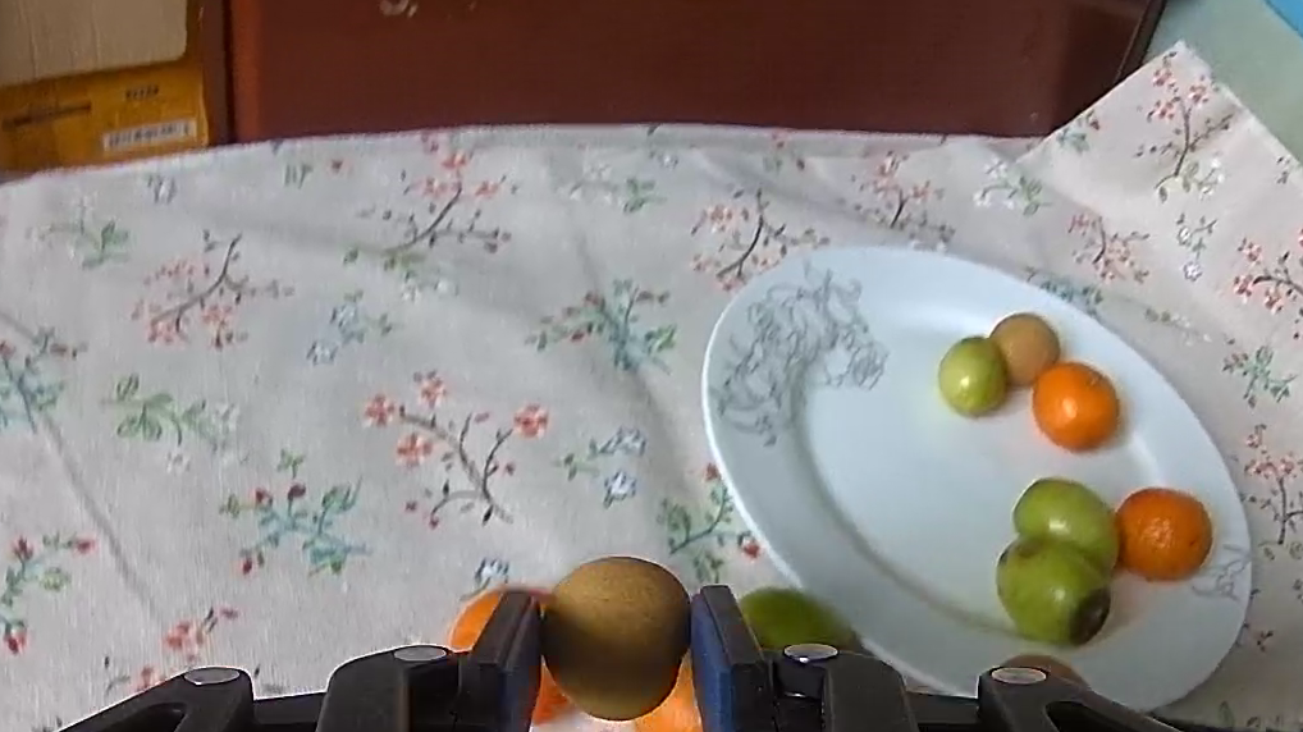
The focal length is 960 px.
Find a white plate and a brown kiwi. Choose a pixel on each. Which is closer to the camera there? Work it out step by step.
White plate: pixel (827, 445), depth ≈ 29.9 cm
Brown kiwi: pixel (615, 637), depth ≈ 14.5 cm
Compare the depths: 14.5 < 29.9
Answer: brown kiwi
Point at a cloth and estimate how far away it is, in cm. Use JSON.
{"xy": [210, 381], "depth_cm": 27.9}
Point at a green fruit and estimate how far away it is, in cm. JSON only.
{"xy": [786, 618], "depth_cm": 22.7}
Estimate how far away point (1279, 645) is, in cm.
26.8
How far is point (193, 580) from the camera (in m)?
0.23
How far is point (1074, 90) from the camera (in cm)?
45.0
